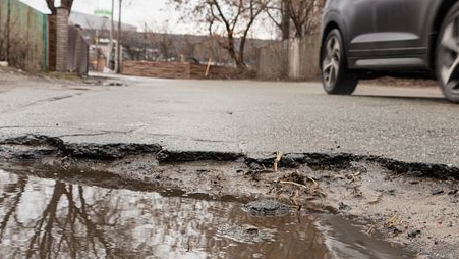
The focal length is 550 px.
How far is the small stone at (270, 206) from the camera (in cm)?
197.8
